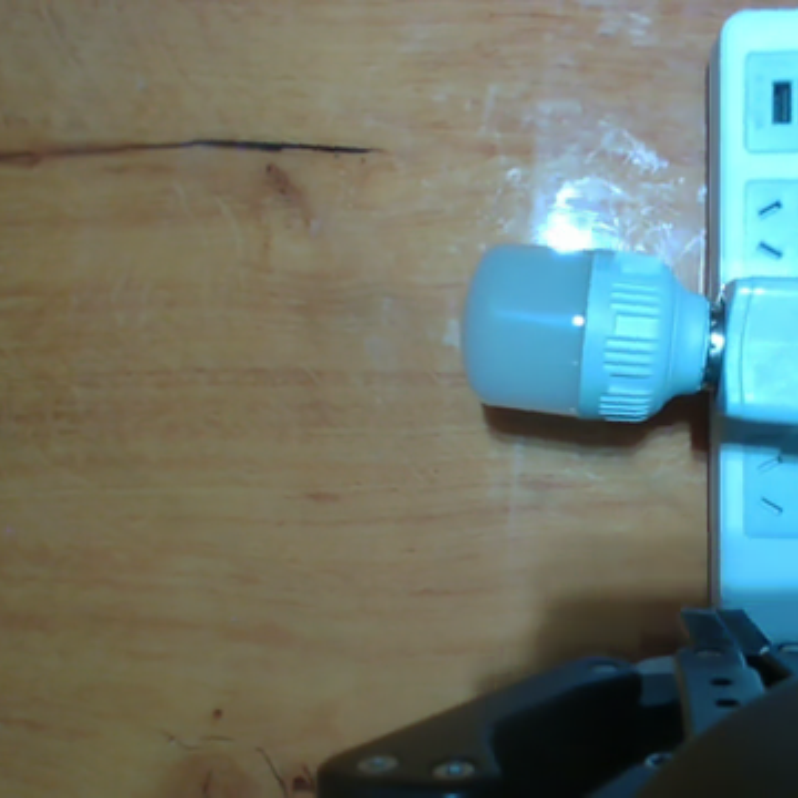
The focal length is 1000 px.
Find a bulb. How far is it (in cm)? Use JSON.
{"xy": [586, 333], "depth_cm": 27.0}
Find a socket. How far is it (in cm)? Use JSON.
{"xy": [792, 224], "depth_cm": 32.6}
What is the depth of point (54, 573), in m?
0.37
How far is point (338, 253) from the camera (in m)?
0.36
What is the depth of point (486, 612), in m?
0.36
